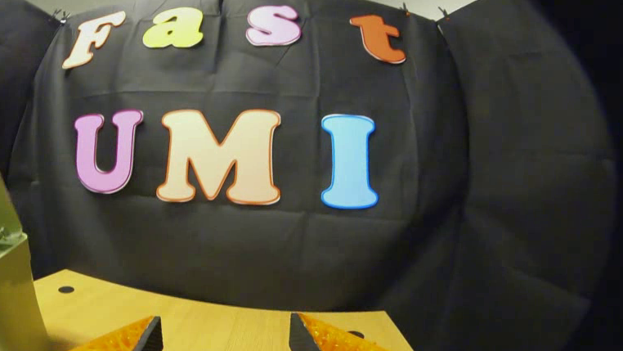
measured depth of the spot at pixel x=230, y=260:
61.0 cm
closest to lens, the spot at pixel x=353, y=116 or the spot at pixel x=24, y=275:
the spot at pixel x=24, y=275
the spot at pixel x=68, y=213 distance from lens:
56.7 cm
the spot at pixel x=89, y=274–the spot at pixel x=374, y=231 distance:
85.2 cm
